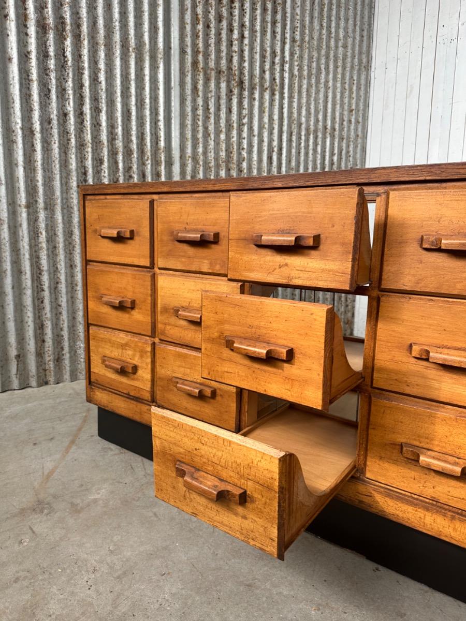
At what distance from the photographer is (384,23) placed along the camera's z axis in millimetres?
3213

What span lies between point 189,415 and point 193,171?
1707mm

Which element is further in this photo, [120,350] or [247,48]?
[247,48]

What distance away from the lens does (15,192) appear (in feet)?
7.48

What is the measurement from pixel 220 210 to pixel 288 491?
81 centimetres

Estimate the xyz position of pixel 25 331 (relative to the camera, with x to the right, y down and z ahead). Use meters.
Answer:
(-1.11, 0.12, 2.41)

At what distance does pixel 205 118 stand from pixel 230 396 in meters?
1.97

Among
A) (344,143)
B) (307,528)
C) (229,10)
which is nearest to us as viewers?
(307,528)

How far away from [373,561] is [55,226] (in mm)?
2116

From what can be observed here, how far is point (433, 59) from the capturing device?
290cm

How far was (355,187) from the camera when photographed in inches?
38.8

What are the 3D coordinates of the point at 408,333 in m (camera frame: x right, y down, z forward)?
(0.41, 0.05, 1.04)

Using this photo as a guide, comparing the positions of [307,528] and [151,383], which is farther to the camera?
[151,383]

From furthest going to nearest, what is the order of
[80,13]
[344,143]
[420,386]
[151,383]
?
1. [344,143]
2. [80,13]
3. [151,383]
4. [420,386]

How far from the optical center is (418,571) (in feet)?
3.71

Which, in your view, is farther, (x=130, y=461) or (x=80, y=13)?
(x=80, y=13)

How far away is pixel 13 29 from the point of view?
2133 mm

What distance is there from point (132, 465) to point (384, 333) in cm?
110

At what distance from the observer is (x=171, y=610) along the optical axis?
3.41 ft

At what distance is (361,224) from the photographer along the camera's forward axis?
0.99m

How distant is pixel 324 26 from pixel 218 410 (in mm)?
2960

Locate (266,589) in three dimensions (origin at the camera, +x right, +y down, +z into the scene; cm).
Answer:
(8, 69, 111)

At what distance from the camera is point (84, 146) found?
94.7 inches
